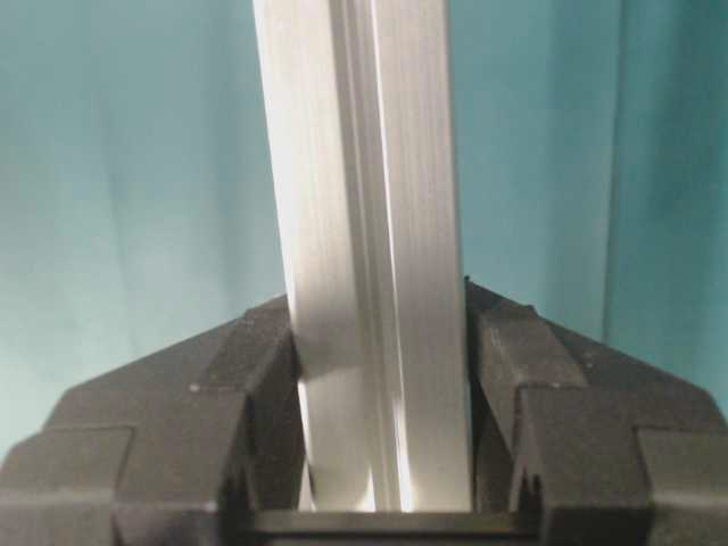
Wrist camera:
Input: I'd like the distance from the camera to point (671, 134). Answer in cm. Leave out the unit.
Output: 47.2
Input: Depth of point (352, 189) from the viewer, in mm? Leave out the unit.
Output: 117
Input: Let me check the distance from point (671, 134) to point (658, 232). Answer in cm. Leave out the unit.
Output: 6.4
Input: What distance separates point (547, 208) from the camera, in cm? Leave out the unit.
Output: 49.1
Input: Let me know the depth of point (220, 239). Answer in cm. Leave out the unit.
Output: 50.7
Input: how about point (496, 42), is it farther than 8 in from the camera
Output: yes
